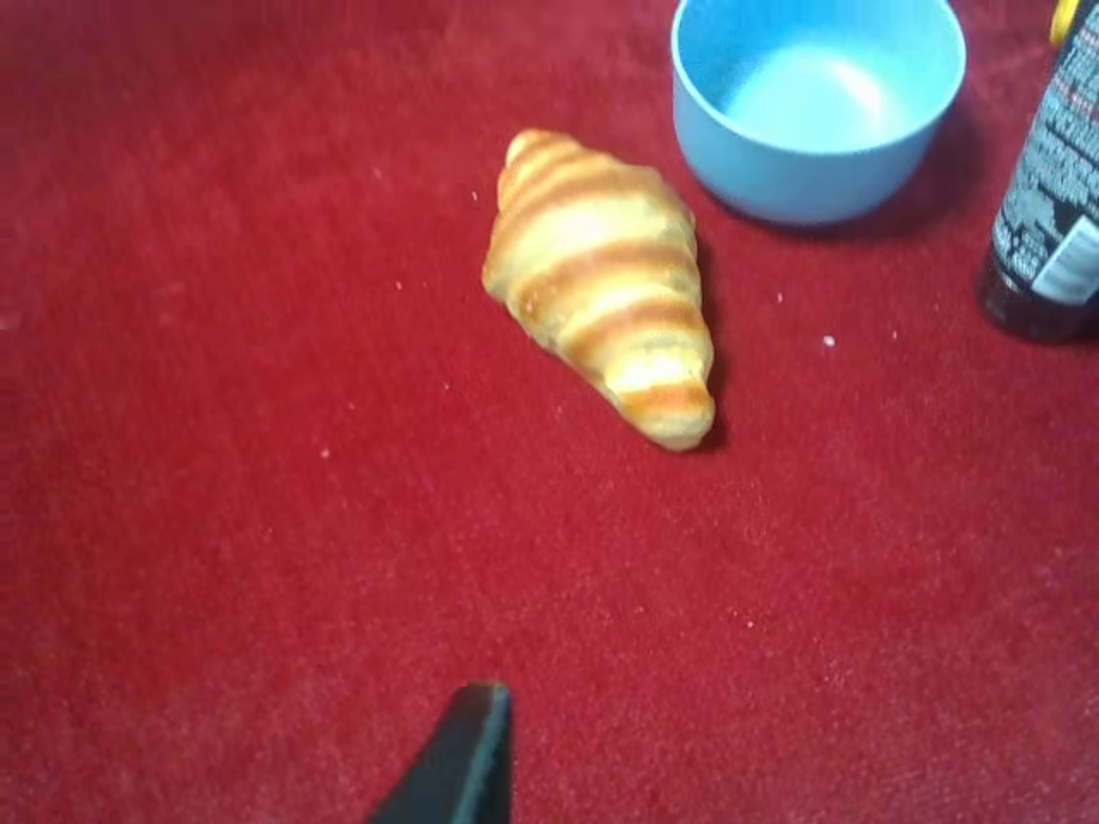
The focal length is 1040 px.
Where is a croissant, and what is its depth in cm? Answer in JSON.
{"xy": [593, 248], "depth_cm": 35.8}
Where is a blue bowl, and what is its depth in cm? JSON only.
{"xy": [811, 103], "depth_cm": 43.0}
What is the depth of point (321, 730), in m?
0.327
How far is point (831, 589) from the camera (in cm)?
34.3
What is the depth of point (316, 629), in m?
0.342
